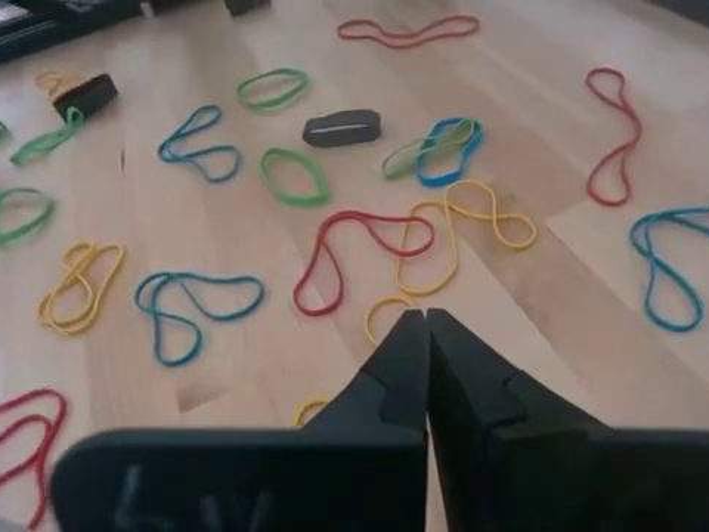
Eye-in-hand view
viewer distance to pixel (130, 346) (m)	0.291
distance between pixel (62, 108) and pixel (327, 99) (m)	0.252
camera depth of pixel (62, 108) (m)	0.455
